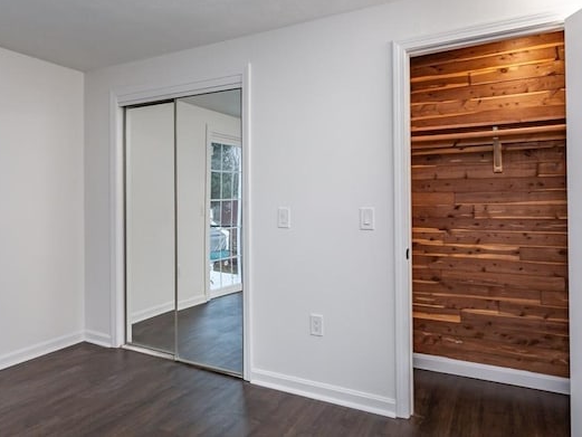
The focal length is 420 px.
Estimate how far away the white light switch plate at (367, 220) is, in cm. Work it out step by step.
Opposite edges: (367, 207), (367, 230)
Physical size ≈ 13.6 cm
Size in pixels = 230 − 207 = 23 px
Distance from the camera = focal length × physical size ÷ size in pixels = 420 × 13.6 ÷ 23 = 248.3 cm
